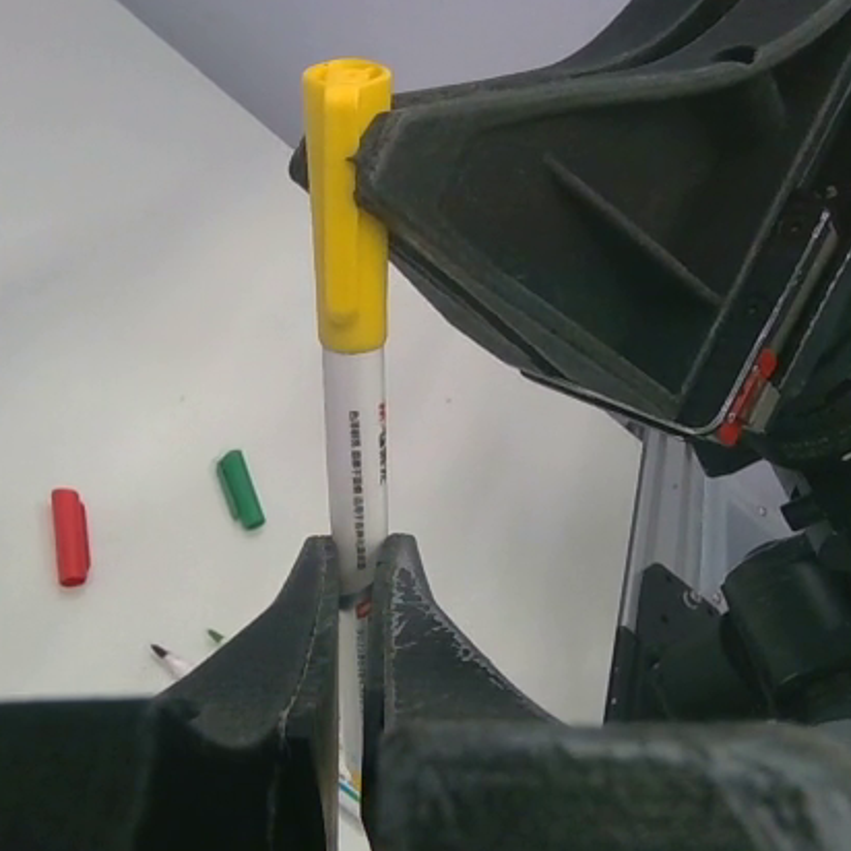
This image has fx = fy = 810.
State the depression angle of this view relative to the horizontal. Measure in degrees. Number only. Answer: 36
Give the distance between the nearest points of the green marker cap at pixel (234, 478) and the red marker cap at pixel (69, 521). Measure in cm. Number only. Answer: 8
